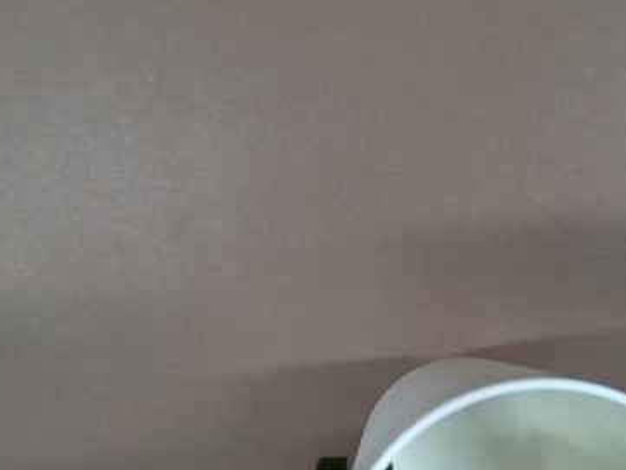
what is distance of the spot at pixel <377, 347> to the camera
21.3 centimeters
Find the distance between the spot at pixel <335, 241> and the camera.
21.4 centimeters
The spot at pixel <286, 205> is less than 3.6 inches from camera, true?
No
